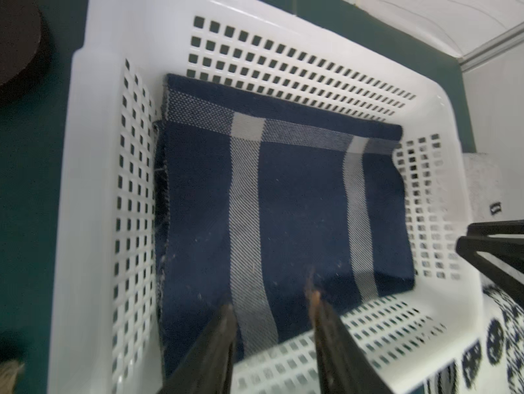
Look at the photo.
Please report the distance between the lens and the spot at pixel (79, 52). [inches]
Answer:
The spot at pixel (79, 52) sits about 4.2 inches away.
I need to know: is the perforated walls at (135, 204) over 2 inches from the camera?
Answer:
yes
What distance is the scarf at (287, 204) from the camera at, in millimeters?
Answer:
Looks like 216 millimeters.
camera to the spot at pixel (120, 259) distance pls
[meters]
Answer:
I'd say 0.115 meters.
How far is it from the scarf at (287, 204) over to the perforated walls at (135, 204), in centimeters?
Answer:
My estimate is 12.8 centimeters.
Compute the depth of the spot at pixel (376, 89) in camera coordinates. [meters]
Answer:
The depth is 0.220 meters.
